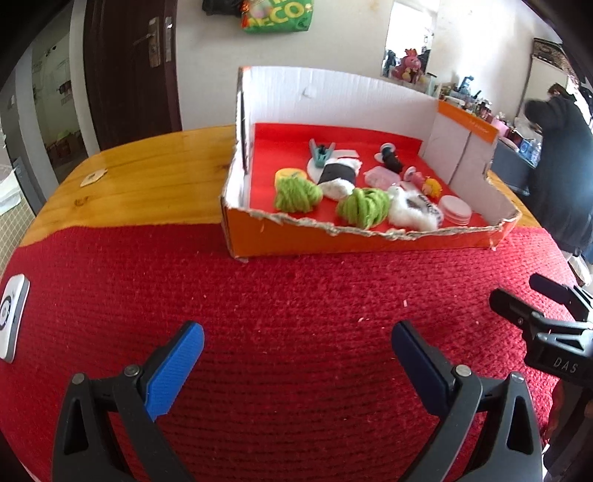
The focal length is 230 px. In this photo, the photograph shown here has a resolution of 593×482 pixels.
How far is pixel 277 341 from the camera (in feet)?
0.38

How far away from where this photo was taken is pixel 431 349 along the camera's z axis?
7.5 cm

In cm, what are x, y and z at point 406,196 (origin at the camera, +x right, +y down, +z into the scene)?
(10.2, -5.4, 18.9)

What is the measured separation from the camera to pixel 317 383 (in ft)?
0.34

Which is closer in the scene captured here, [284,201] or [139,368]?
[139,368]

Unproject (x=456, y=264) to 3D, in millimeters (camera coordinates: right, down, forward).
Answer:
(139, 8, 163)

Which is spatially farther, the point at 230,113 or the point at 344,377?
the point at 230,113

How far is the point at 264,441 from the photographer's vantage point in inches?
3.18

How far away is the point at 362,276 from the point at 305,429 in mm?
101

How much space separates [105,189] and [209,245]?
0.21 metres

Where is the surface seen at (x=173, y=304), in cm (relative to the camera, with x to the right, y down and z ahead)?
(-7.5, 3.0, 12.3)

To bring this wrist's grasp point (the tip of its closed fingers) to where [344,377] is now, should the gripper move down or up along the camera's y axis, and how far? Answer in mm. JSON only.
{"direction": "down", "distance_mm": 29}

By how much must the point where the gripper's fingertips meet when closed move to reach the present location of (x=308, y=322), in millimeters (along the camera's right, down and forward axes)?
(7, 3, -6)

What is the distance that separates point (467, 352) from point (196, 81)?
1467 millimetres

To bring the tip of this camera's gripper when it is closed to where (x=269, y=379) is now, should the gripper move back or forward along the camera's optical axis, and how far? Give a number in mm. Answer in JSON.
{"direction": "back", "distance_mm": 28}

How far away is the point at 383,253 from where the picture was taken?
0.16 m

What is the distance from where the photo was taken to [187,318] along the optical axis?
119mm

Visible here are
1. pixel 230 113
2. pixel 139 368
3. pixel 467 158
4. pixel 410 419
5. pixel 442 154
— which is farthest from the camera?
pixel 230 113

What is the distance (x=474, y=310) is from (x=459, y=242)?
0.06 m

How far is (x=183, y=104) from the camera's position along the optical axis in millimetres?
999

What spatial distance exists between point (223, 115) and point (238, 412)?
140.0 centimetres

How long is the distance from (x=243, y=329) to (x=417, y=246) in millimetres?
136

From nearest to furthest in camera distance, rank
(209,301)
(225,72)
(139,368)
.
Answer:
(139,368)
(209,301)
(225,72)

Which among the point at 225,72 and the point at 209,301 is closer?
the point at 209,301

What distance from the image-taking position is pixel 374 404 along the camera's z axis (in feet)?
0.31

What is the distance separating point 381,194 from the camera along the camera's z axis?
0.16 m

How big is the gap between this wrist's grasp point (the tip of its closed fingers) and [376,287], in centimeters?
5.6
